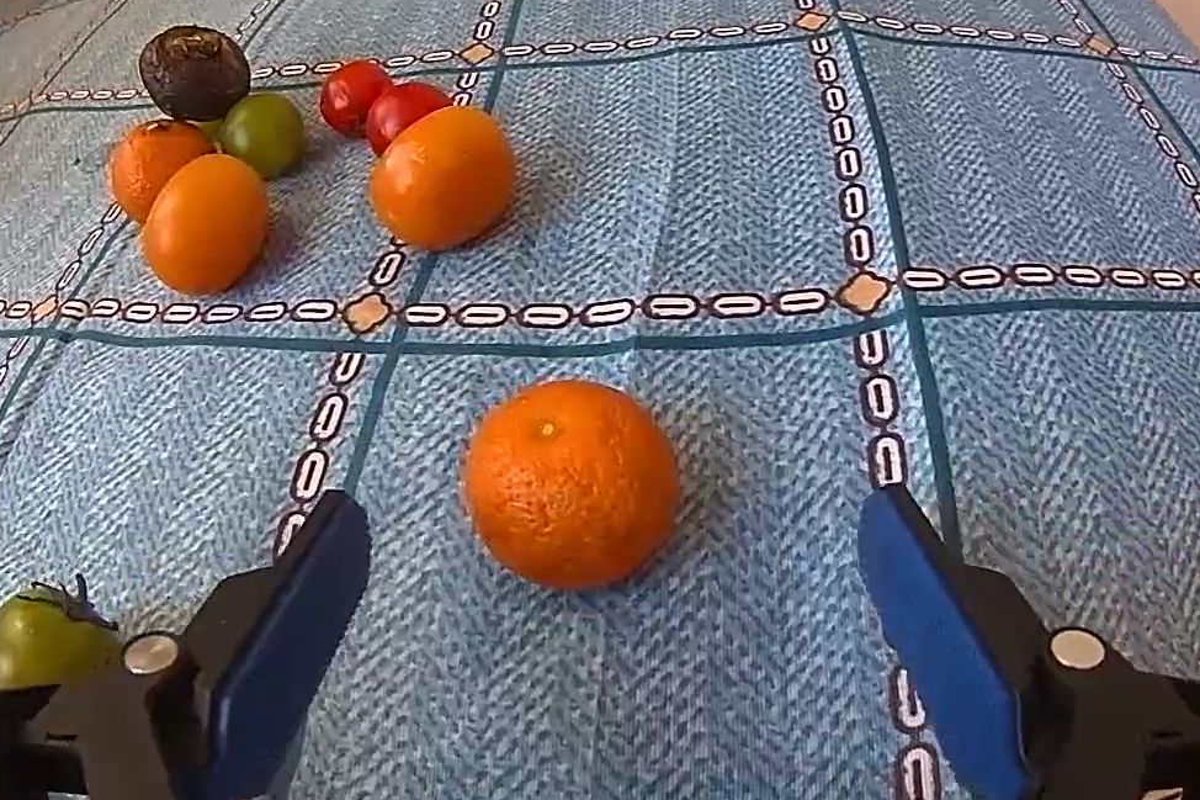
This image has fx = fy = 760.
From this vantage point, how far off is the blue patterned cloth? No need to be exact.
=> Somewhere near 202 mm.
What's the z-distance of the lone orange from the camera? No need to be exact.
=> 122 mm.
Check whether the width of the lone orange is under 20 mm. Answer yes or no.
=> no
